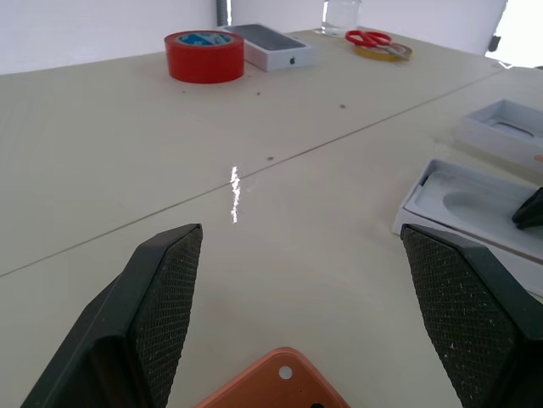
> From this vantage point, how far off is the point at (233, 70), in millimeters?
Roughly 462 mm from the viewpoint.
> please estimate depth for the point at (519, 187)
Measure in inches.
Depth: 10.0 in.
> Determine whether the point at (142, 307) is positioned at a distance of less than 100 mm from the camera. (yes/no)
yes
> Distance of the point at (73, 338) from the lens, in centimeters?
I'd say 5.8 cm.
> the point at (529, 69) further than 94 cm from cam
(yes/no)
no
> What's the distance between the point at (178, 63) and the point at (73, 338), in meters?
0.452 m or so.
